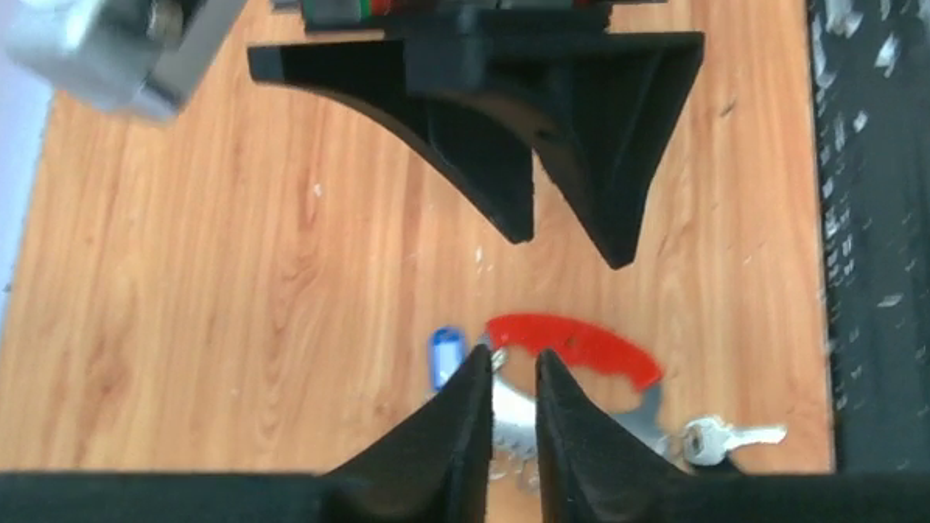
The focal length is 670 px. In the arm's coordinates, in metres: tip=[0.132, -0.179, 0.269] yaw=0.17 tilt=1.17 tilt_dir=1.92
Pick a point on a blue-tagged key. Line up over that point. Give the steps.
Blue-tagged key: at (445, 341)
Where the gripper would land: (693, 417)
Error right in the picture ≈ -0.157 m
Error up in the picture ≈ 0.049 m
Picture right, in the arm's axes = (cos(yaw), sin(yaw)) = (cos(0.17), sin(0.17)) = (0.986, 0.169)
Picture up, in the arm's axes = (-sin(yaw), cos(yaw)) = (-0.169, 0.986)
Move = error right × picture right + error up × picture up = -0.157 × (0.986, 0.169) + 0.049 × (-0.169, 0.986) = (-0.163, 0.022) m
Goal = tip + move = (0.132, -0.179) + (-0.163, 0.022) = (-0.031, -0.157) m
Length of the move = √((-0.163)² + 0.022²) = 0.164 m
Already lined up (within 0.02 m)? 0.164 ≥ 0.02, so no
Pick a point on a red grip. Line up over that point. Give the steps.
Red grip: at (591, 346)
Where the gripper would land: (693, 417)
Error right in the picture ≈ -0.059 m
Error up in the picture ≈ 0.043 m
Picture right, in the arm's axes = (cos(yaw), sin(yaw)) = (cos(0.17), sin(0.17)) = (0.986, 0.169)
Picture up, in the arm's axes = (-sin(yaw), cos(yaw)) = (-0.169, 0.986)
Move = error right × picture right + error up × picture up = -0.059 × (0.986, 0.169) + 0.043 × (-0.169, 0.986) = (-0.065, 0.032) m
Goal = tip + move = (0.132, -0.179) + (-0.065, 0.032) = (0.067, -0.147) m
Length of the move = √((-0.065)² + 0.032²) = 0.072 m
Already lined up (within 0.02 m)? 0.072 ≥ 0.02, so no
